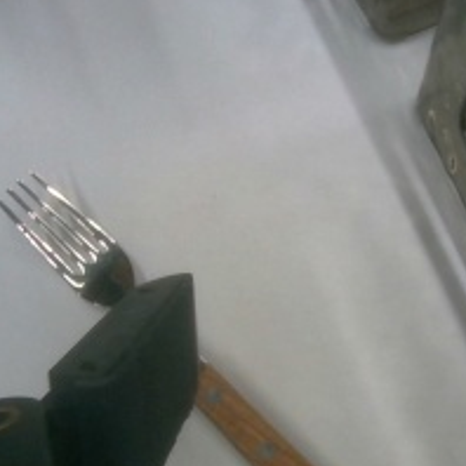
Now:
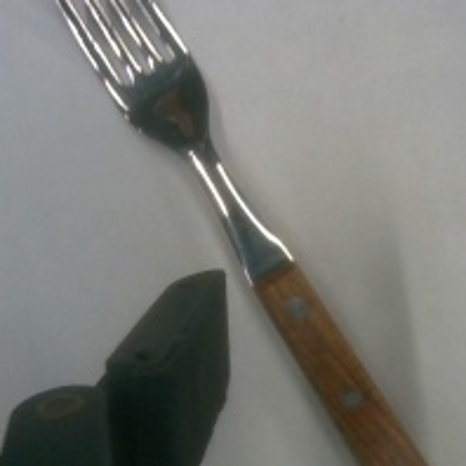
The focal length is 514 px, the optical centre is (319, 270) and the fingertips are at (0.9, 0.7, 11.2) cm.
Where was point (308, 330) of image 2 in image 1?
[224, 409]
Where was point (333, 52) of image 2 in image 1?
[212, 218]
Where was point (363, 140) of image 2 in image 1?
[245, 269]
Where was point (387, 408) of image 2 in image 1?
[295, 453]
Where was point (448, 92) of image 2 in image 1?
[296, 223]
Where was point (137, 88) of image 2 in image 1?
[87, 274]
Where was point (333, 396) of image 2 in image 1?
[252, 453]
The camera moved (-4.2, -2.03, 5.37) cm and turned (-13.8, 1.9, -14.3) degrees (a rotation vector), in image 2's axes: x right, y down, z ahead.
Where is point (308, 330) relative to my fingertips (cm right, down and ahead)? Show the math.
Same point in image 1: (224, 409)
Lens distortion: small
With the camera's turn undone = (224, 409) rotated by (13.8, -1.9, 14.3) degrees = (194, 255)
Disparity in x = 194 − 308 = -114 px
Pixels from centre = 194 − 319 = -125 px
Depth = (focal length × move right − pixels from centre × move ahead) / disparity = (514 × (-4.2) − (-125) × 5.37) / (-114) = (-2158.8 − (-671.25)) / (-114) = -1487.55 / (-114) = 13.0 cm
Right of the camera = (x − centre x) × depth / focal length = (308 − 319) × 13.0 / 514 = -0.3 cm
Down from the camera = (y − centre y) × depth / focal length = (330 − 270) × 13.0 / 514 = 1.5 cm
From the fingertips = (right, down, depth) − fingertips = (-0.3, 1.5, 13.0) − (0.9, 0.7, 11.2) = (-1.2, 0.8, 1.8) cm
Would closing now pinch that exact spot? no
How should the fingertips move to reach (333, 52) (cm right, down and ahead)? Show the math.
Same point in image 1: (212, 218)
Lens distortion: small
With the camera's turn undone = (212, 218) rotated by (13.8, -1.9, 14.3) degrees = (220, 58)
Disparity in x = 220 − 333 = -113 px
Pixels from centre = 220 − 319 = -99 px
Depth = (focal length × move right − pixels from centre × move ahead) / disparity = (514 × (-4.2) − (-99) × 5.37) / (-113) = (-2158.8 − (-531.63)) / (-113) = -1627.17 / (-113) = 14.4 cm
Right of the camera = (x − centre x) × depth / focal length = (333 − 319) × 14.4 / 514 = 0.4 cm
Down from the camera = (y − centre y) × depth / focal length = (52 − 270) × 14.4 / 514 = -6.1 cm
From the fingertips = (right, down, depth) − fingertips = (0.4, -6.1, 14.4) − (0.9, 0.7, 11.2) = (-0.5, -6.8, 3.2) cm
Would closing now pinch that exact spot? no
